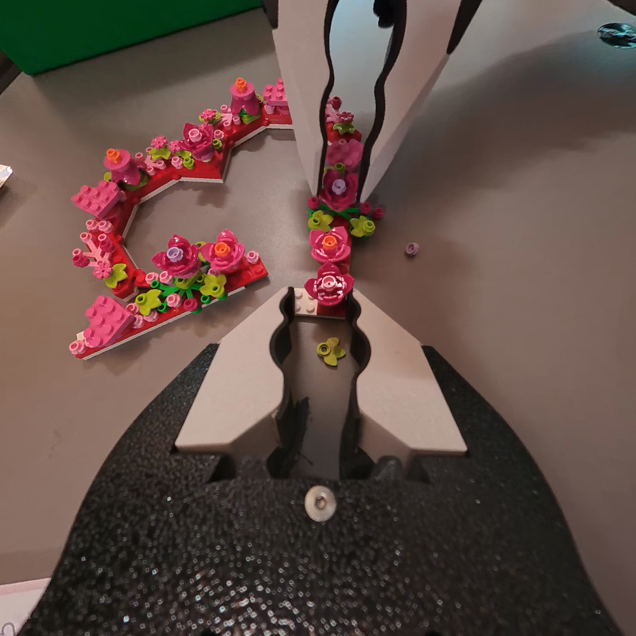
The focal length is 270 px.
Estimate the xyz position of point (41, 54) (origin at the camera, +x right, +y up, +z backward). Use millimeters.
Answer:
(-236, 225, -228)

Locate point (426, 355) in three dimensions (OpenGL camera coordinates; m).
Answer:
(0.037, -0.013, -0.091)

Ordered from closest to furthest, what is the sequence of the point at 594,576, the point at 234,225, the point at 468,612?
the point at 468,612
the point at 594,576
the point at 234,225

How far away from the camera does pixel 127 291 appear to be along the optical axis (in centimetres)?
15.7

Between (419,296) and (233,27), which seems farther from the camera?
(233,27)

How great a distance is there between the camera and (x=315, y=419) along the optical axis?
137mm

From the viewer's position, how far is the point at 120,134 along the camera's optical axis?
21.0 cm

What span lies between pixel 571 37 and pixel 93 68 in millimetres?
421

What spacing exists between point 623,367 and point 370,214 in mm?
161

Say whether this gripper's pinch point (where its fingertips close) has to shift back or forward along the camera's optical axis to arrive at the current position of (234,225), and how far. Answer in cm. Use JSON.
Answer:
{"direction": "forward", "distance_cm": 2.6}

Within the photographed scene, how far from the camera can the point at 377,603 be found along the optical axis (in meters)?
0.039

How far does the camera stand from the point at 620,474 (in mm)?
123

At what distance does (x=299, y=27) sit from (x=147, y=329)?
0.156 metres

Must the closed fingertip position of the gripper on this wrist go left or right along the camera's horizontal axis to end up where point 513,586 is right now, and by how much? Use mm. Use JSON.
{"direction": "right", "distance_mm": 29}

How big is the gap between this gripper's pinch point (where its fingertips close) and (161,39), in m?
0.303

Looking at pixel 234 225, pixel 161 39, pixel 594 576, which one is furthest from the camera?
pixel 161 39

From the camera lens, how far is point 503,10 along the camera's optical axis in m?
0.247

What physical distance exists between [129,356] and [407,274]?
168mm

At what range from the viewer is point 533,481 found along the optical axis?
0.187 ft

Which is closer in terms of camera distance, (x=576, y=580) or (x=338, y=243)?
(x=576, y=580)

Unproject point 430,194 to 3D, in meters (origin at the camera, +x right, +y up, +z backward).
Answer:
(0.076, 0.084, -0.181)

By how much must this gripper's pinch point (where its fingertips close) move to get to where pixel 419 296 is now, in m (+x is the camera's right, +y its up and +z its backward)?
(0.059, -0.003, -0.005)

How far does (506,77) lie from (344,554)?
0.327 meters

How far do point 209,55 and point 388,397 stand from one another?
32.9 cm

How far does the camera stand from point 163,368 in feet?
0.486

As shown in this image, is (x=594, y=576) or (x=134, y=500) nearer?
(x=134, y=500)

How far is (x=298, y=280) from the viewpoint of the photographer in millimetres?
163
